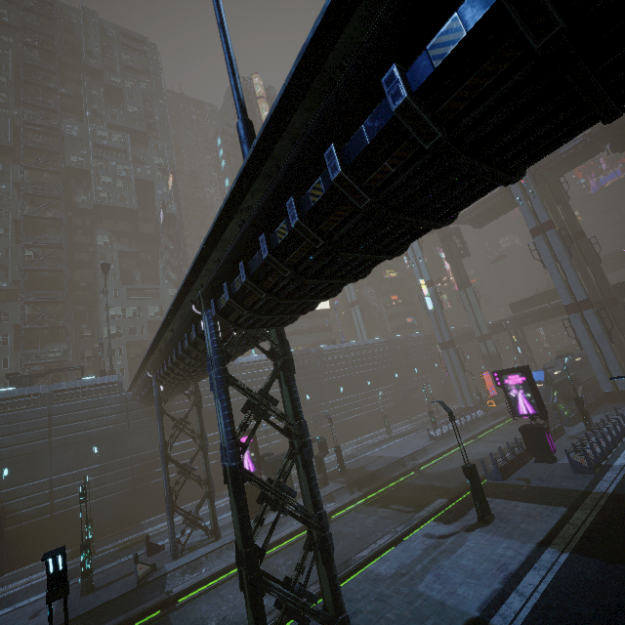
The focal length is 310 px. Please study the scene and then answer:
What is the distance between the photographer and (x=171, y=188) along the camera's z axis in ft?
179

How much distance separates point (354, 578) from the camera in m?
12.8

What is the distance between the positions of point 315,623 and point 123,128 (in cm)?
7145

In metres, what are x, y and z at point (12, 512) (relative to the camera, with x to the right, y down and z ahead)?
(-23.95, 15.93, 24.92)

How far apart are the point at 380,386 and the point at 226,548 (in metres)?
35.5

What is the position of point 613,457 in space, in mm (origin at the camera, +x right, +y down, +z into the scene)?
(17564, 8455, 18219)

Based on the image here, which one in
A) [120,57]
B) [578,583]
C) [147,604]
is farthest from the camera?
[120,57]

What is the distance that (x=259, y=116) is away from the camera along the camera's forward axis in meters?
74.1

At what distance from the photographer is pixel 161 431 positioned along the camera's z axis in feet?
67.5

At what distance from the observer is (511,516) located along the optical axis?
14641 millimetres

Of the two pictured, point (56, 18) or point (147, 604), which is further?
point (56, 18)

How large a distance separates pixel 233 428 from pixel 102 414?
2737cm

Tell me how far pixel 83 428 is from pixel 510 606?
33485 mm

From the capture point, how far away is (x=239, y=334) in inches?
479

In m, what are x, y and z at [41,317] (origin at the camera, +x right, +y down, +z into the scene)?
(-34.28, 0.68, 39.53)

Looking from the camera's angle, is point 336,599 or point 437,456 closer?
point 336,599

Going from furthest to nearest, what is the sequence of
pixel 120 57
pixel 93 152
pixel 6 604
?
1. pixel 120 57
2. pixel 93 152
3. pixel 6 604

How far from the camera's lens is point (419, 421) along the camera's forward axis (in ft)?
154

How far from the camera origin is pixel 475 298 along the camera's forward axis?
167ft

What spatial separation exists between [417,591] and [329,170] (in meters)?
14.2

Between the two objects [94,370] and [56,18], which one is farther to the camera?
[56,18]

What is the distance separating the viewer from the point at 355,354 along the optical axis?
49.8 metres

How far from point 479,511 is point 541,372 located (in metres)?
21.1
